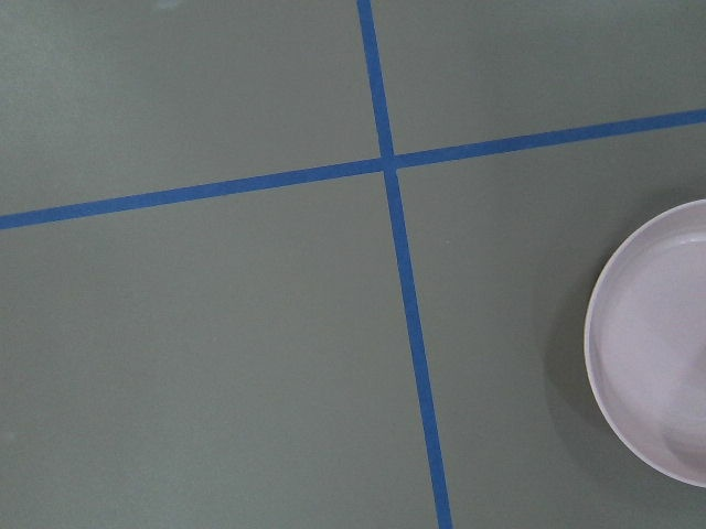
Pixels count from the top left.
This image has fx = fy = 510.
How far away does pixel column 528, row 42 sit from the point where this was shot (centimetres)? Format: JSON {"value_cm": 38.2}
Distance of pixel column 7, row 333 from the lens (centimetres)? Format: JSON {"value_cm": 38.4}
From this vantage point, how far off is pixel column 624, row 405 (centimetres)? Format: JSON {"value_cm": 36.8}
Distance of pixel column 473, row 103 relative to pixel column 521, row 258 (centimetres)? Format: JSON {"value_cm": 12.1}
